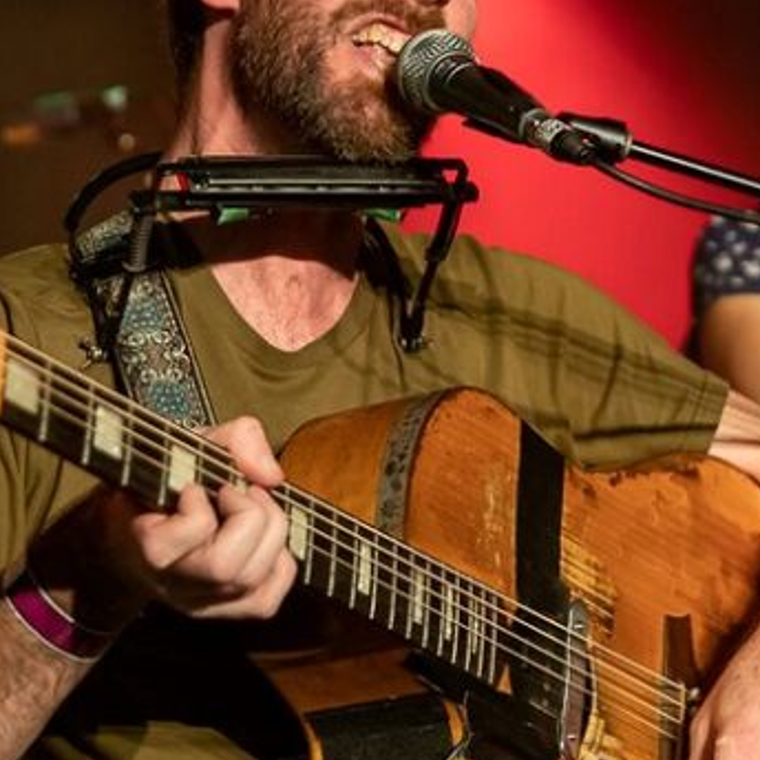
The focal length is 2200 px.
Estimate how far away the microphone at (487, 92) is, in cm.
209.4
